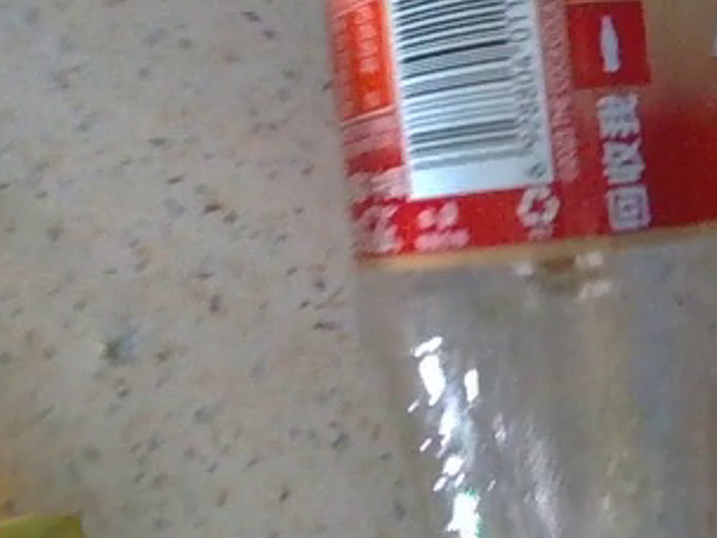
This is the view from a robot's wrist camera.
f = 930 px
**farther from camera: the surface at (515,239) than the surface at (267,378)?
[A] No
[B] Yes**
[A] No

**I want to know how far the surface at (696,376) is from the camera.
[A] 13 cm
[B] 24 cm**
[A] 13 cm

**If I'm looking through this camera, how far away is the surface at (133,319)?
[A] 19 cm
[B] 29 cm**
[A] 19 cm

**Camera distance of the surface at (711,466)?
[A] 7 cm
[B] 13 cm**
[B] 13 cm

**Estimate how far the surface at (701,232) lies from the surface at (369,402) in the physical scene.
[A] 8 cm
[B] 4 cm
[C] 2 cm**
[A] 8 cm

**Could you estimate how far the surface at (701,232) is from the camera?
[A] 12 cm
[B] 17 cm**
[A] 12 cm

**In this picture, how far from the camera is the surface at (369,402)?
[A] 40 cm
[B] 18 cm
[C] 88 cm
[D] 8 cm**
[B] 18 cm

